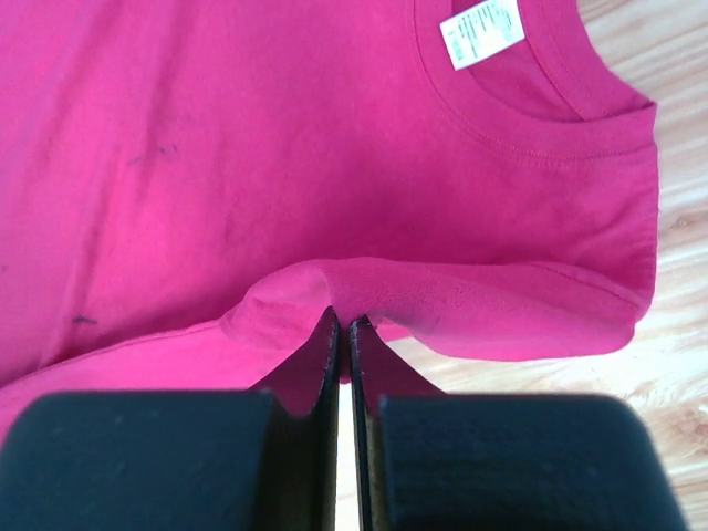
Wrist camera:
Find the distance between the spot at pixel (312, 502) and the collar near (531, 121). Write 'not visible' for anything that's not in the picture.
It's about 23.0 cm.
Along the viewing direction, how far away is the spot at pixel (227, 315)?
The spot at pixel (227, 315) sits about 28.0 cm away.
At which pixel can you see a white label, and how far away, in cm? Write 'not visible' for anything that's not in the picture.
(481, 30), 21.9 cm
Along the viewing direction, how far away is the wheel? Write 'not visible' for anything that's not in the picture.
not visible
If I'm looking through this camera, how far away is the spot at pixel (251, 183)?
The depth is 26.3 cm.
